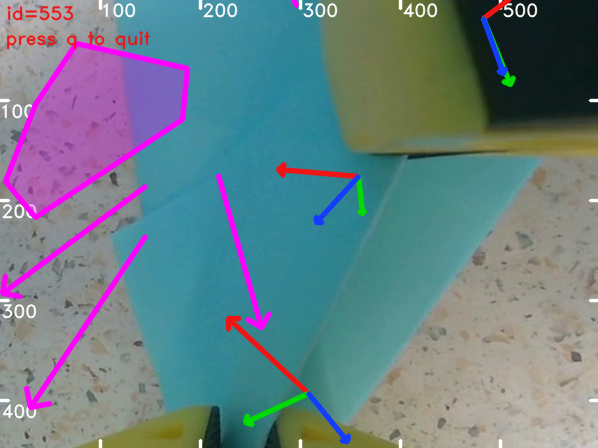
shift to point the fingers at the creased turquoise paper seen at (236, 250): left 0.002m / up 0.024m
